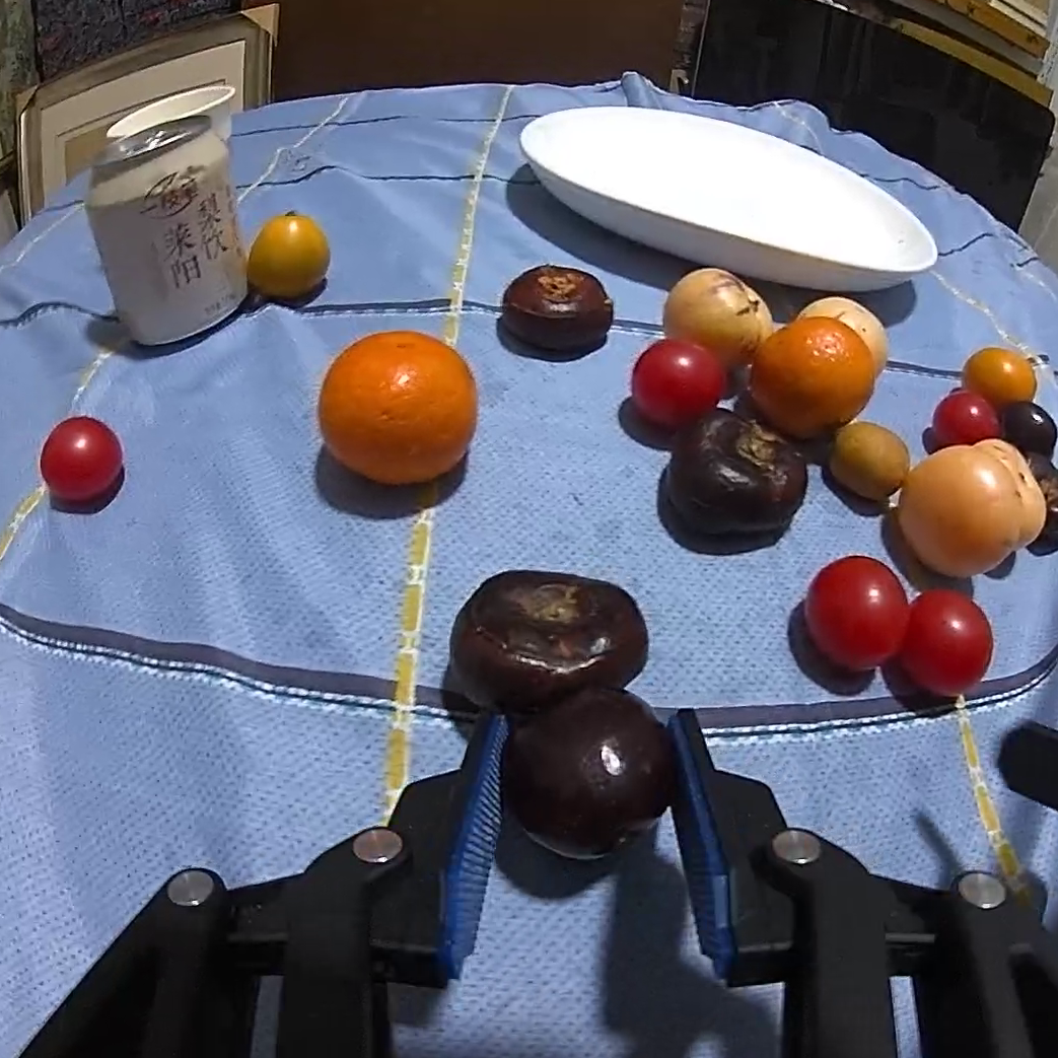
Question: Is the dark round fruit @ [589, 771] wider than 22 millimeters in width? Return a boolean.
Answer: true

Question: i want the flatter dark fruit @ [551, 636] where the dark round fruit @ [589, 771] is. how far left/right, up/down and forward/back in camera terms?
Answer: 8 millimeters to the right / 21 millimeters down / 24 millimeters back

